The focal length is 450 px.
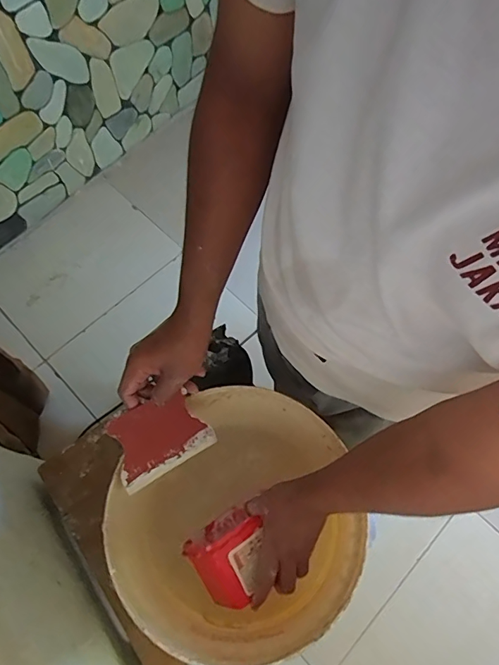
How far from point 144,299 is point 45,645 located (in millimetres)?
1117

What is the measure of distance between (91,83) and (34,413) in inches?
43.09

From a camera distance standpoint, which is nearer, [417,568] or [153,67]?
[417,568]

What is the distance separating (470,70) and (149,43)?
1.753m

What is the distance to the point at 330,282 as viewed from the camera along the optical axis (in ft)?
1.129

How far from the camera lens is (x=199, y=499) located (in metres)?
0.699

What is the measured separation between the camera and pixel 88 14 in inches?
53.71

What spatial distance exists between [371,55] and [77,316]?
1.555 meters

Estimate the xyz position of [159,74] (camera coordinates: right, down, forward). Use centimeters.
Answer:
(-34.5, -99.3, 171.6)

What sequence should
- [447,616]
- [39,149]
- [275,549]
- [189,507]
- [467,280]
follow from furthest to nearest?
1. [39,149]
2. [447,616]
3. [189,507]
4. [275,549]
5. [467,280]

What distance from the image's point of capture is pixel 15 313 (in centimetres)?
152.4

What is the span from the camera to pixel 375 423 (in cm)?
56.8

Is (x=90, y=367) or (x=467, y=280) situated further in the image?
(x=90, y=367)

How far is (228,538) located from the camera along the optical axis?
1.857 ft

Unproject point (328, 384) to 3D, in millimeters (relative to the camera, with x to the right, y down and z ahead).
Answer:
(93, 61, 526)

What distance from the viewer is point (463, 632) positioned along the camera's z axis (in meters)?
1.153

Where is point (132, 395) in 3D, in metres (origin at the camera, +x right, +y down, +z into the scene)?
(-0.130, 0.070, 0.496)

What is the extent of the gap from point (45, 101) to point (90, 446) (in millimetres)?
1124

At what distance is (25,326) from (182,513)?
1.089 meters

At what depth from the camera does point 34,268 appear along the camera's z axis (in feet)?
5.227

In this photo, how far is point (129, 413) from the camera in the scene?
0.509m

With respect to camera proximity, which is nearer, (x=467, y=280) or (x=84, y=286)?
(x=467, y=280)

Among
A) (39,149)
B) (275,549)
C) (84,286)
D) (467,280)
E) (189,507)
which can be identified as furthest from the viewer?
(84,286)
